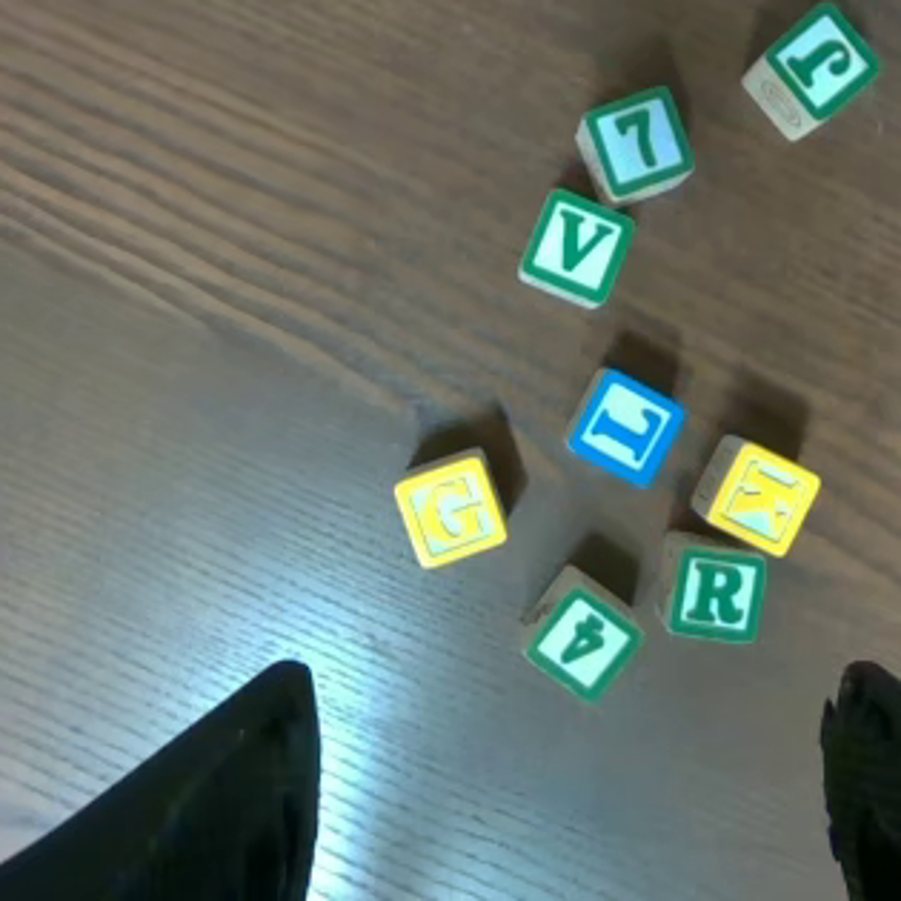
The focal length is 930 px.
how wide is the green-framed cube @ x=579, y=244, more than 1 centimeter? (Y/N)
Y
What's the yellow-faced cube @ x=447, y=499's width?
Around 3.0 centimeters, I'd say.
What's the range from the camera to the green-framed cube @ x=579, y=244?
Its depth is about 30.4 centimeters.
